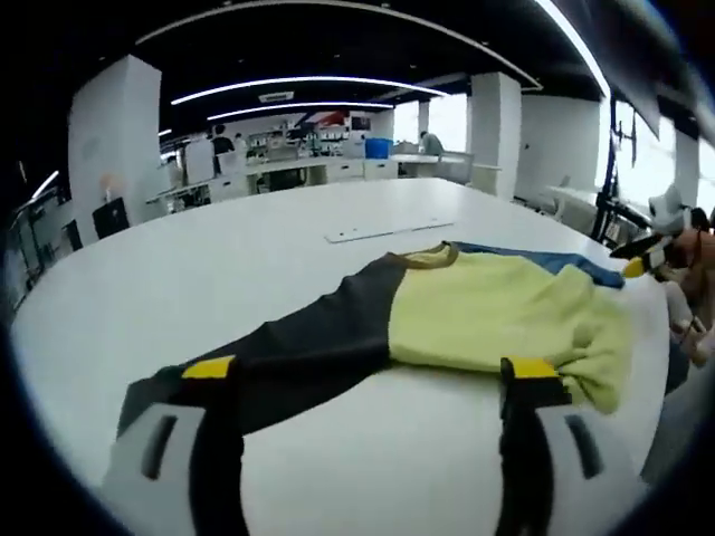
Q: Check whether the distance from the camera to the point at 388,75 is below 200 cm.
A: No
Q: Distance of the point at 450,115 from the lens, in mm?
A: 4479 mm
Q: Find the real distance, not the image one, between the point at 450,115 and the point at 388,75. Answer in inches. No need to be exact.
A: 68 in
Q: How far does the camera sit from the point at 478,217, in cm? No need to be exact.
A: 59 cm
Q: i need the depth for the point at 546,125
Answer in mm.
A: 2936 mm
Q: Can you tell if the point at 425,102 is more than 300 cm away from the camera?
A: Yes
